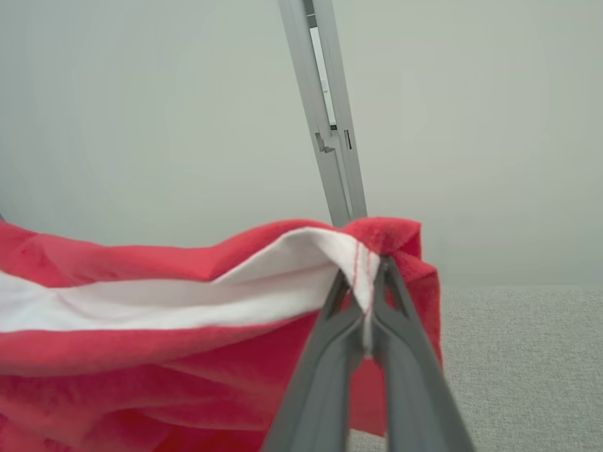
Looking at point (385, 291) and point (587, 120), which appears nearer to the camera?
point (385, 291)

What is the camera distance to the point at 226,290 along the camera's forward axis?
0.375ft

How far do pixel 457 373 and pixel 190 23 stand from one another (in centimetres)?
67.8

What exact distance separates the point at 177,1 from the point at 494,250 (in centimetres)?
71.9

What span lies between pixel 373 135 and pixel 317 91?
12.4cm

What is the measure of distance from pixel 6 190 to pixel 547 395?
129.7 cm

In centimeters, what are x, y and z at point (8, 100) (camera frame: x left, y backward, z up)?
(66.3, -88.9, 28.5)

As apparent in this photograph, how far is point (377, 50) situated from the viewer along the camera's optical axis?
56.0cm

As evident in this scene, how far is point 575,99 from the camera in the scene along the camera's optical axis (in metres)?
0.483

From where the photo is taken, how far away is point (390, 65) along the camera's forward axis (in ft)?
1.845

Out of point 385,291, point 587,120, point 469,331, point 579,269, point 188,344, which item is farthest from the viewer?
point 579,269

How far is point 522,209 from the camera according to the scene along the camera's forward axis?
1.929ft

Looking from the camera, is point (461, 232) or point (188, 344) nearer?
point (188, 344)

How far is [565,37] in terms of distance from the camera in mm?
455

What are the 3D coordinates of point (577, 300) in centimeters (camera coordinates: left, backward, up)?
(-29.4, -33.9, -8.0)

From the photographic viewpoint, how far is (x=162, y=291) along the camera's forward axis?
12.4cm

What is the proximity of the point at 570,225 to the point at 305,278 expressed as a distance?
0.663 meters

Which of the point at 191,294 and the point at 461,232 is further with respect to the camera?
the point at 461,232

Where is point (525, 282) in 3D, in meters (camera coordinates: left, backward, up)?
(-0.442, -0.649, -0.112)

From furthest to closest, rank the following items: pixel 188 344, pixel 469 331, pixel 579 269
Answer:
1. pixel 579 269
2. pixel 469 331
3. pixel 188 344

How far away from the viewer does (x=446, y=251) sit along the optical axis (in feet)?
2.241

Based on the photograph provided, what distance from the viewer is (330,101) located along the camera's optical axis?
62.7 centimetres

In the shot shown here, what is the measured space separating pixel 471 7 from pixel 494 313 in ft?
1.414
